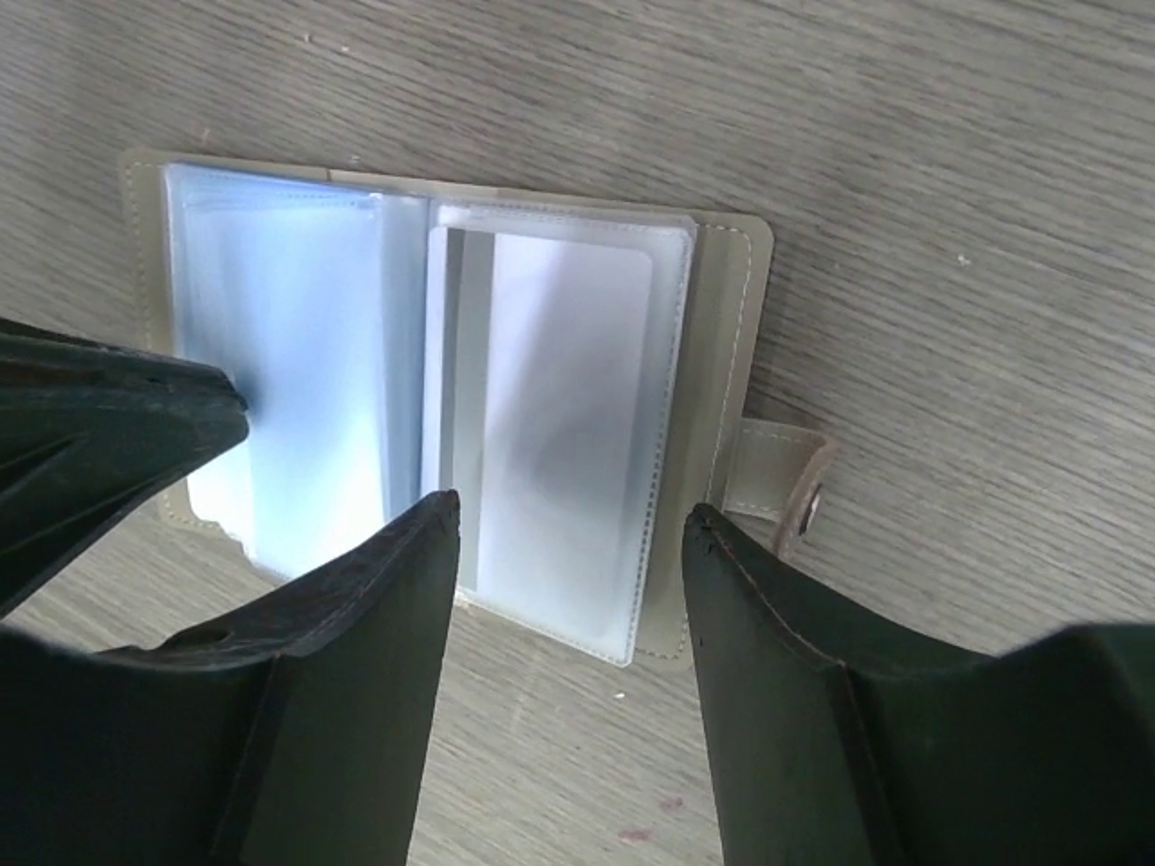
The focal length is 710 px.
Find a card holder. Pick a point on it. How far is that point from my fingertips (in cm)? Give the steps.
Where the fingertips would meet: pixel (567, 517), depth ≈ 14.9 cm
Card holder: pixel (535, 352), depth ≈ 15.5 cm
Ahead = object depth - fingertip depth = 15.5 - 14.9 = 0.6 cm
Right of the fingertips ≈ -0.7 cm
Down from the fingertips ≈ -3.5 cm
Total distance = sqrt(ahead^2 + right^2 + down^2) = sqrt(0.6^2 + (-0.7)^2 + (-3.5)^2) = 3.6 cm
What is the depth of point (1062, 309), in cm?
13.0
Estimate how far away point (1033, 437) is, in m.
0.137
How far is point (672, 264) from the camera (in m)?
0.142
